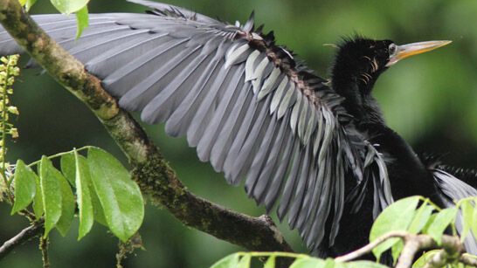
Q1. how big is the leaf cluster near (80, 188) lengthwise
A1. Around 0.18 m.

